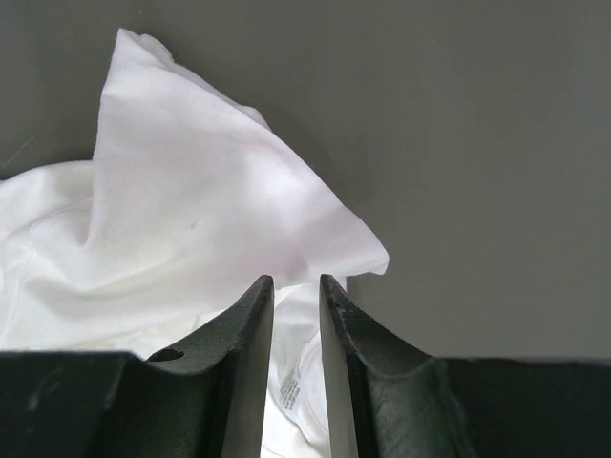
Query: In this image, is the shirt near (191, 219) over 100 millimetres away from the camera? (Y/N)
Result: Y
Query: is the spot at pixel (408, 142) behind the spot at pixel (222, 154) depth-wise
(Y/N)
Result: Y
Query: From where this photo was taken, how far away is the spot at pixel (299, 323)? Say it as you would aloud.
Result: two hundred seven millimetres
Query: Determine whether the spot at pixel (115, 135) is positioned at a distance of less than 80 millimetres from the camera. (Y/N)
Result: N
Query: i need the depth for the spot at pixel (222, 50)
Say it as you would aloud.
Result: one hundred ninety-two millimetres
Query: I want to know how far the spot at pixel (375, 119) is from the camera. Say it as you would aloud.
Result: two hundred eleven millimetres
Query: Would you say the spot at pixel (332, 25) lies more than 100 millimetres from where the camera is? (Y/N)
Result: Y
